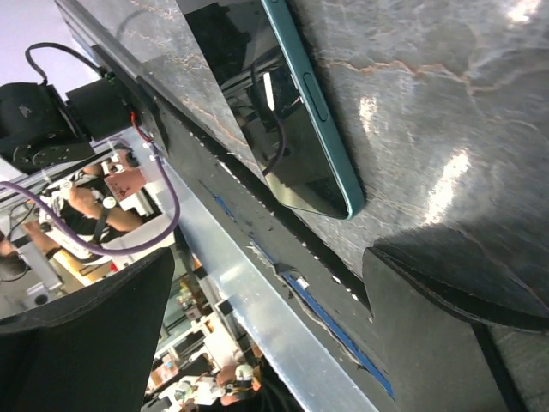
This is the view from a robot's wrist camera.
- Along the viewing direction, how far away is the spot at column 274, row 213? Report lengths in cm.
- approximately 22.4 centimeters
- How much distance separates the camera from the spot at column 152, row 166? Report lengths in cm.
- approximately 62.4 centimeters
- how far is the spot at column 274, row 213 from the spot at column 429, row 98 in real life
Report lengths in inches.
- approximately 5.8 inches
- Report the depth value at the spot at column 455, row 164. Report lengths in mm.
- approximately 91 millimeters
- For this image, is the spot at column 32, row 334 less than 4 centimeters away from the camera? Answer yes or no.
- no
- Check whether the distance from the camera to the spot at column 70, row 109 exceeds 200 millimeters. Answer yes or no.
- yes
